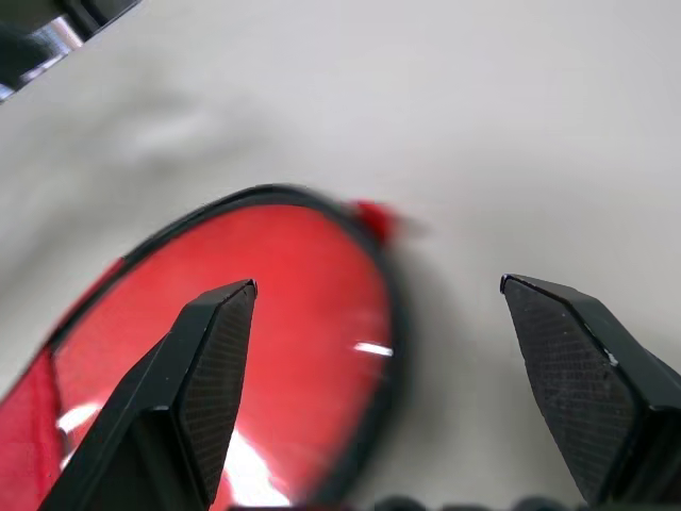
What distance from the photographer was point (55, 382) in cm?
20.4

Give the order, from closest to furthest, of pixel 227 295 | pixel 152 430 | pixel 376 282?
1. pixel 152 430
2. pixel 227 295
3. pixel 376 282

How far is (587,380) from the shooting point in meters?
0.068

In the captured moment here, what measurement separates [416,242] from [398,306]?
32 millimetres

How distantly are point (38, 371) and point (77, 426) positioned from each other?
45 millimetres

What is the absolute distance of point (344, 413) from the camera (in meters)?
0.131

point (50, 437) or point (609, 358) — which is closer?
point (609, 358)

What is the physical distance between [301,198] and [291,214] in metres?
0.010

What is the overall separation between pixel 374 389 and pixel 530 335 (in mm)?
57

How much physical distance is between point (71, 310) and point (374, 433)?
18.8cm

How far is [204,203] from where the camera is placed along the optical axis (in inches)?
9.97

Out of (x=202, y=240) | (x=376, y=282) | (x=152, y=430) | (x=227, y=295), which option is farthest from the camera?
(x=202, y=240)

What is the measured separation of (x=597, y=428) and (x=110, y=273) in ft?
0.809

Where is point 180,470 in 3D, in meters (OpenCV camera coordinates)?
(-0.024, 0.033, 0.063)

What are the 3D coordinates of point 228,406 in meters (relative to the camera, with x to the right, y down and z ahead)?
(-0.021, 0.029, 0.081)

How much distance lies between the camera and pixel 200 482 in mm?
66

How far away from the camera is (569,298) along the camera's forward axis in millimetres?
76

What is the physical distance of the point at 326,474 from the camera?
0.125m

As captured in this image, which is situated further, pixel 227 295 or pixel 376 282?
pixel 376 282

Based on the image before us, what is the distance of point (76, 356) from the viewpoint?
0.210 meters

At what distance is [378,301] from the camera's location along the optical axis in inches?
5.92

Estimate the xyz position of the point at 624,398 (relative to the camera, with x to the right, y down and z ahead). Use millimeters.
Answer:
(43, 21, 60)

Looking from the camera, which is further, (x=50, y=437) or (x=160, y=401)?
(x=50, y=437)
